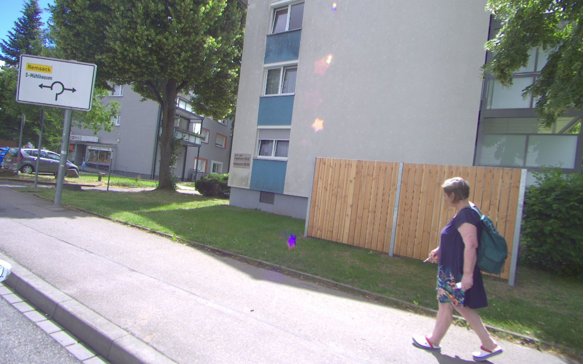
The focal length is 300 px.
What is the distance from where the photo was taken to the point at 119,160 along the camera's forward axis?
94.7 feet

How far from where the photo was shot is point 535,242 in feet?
20.7

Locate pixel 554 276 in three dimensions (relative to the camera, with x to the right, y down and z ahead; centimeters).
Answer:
(537, 172, 617)

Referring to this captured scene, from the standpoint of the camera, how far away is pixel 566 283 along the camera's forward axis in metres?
5.84

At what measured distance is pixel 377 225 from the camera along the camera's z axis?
652cm

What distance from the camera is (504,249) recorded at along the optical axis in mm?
2697

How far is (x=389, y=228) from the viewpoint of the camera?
21.0 feet

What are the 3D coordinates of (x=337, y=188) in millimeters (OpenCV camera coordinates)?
(1048, -43, 7067)

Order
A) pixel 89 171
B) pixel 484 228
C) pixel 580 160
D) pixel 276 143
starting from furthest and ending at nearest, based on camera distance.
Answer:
pixel 89 171
pixel 276 143
pixel 580 160
pixel 484 228

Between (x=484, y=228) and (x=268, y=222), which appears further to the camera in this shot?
(x=268, y=222)

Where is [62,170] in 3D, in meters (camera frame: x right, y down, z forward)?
(-12.39, -1.01, 16.14)

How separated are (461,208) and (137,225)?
264 inches

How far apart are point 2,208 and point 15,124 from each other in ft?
99.0

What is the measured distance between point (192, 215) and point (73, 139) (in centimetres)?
2919

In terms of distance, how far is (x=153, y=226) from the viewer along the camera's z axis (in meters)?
6.98

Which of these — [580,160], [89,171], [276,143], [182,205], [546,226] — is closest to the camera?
[546,226]

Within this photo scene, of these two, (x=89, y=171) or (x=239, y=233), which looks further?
(x=89, y=171)

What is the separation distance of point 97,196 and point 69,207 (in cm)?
330

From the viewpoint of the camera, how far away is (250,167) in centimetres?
1323

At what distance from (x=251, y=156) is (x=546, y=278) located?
10.5m

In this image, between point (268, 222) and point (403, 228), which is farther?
point (268, 222)

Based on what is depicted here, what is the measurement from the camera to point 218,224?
8114mm

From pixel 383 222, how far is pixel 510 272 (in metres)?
3.76
